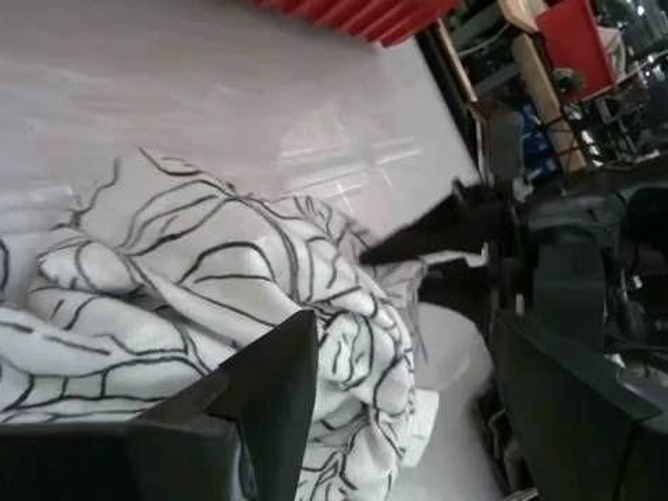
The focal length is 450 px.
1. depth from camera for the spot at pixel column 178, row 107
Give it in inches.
10.8
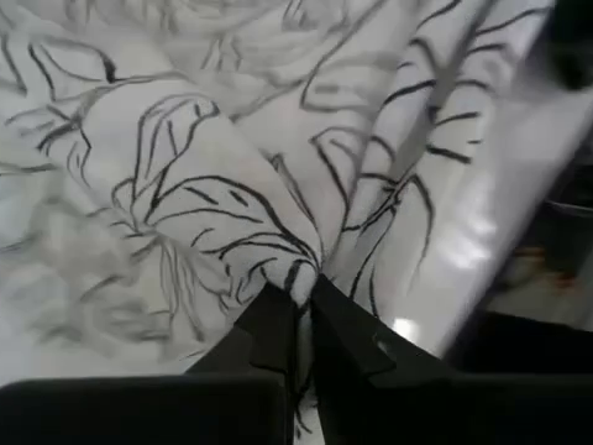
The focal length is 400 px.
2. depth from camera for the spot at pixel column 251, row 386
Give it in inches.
1.4
